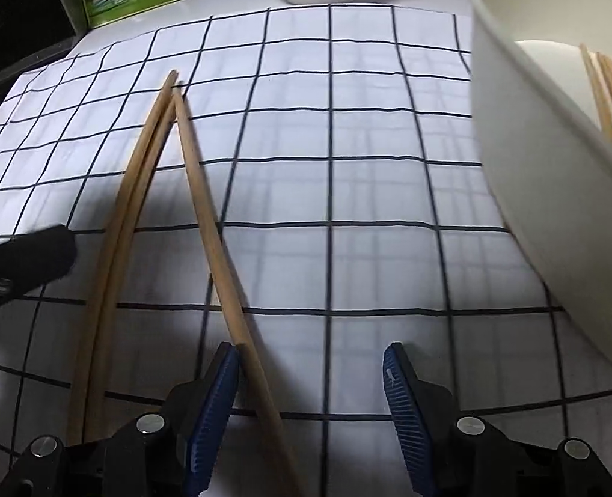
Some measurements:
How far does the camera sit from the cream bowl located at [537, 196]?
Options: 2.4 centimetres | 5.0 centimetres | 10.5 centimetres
10.5 centimetres
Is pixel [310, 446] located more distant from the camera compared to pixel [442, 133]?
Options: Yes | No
No
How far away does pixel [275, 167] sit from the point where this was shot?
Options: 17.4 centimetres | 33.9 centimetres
17.4 centimetres
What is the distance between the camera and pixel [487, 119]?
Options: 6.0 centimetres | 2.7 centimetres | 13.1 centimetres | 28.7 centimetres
13.1 centimetres
